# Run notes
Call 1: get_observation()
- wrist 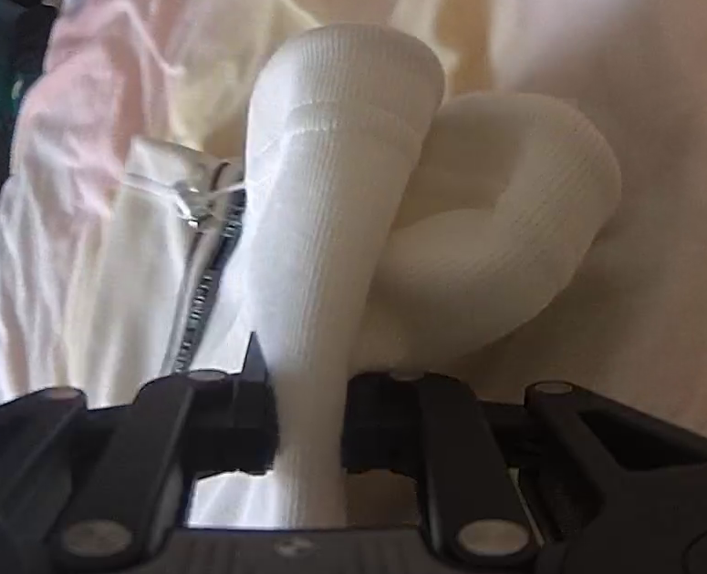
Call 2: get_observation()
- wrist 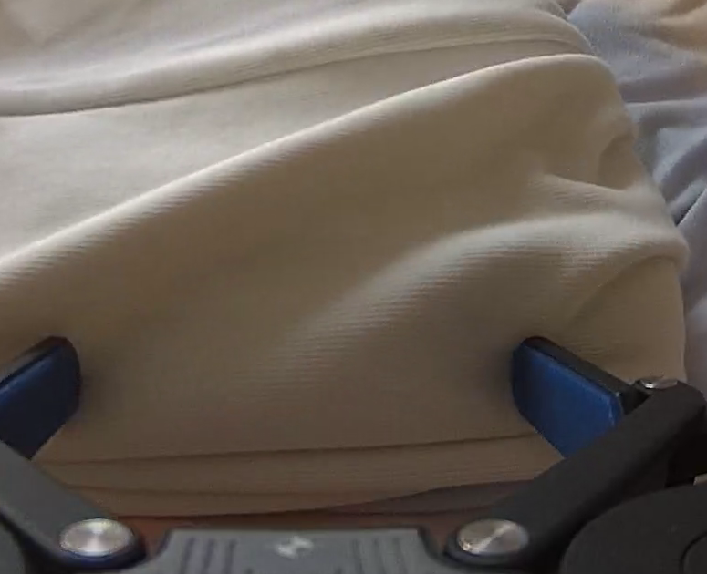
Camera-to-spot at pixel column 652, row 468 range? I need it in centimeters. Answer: 7.8
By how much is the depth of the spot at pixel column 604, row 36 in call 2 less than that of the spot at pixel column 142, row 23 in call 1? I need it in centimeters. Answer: 11.8
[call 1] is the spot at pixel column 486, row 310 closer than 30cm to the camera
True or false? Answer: true
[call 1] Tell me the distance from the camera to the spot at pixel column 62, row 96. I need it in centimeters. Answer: 46.6
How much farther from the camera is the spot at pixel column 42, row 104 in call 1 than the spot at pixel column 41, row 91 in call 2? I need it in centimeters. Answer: 32.1
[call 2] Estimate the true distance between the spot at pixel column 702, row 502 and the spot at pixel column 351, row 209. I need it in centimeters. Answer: 9.5
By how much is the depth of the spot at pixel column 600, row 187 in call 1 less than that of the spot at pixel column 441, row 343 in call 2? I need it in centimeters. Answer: 2.5
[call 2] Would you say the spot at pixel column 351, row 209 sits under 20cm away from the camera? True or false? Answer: true
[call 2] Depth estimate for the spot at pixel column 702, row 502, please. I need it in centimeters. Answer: 6.3
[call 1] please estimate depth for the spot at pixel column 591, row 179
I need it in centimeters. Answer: 11.1
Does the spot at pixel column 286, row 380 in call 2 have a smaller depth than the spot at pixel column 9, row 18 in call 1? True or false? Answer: true
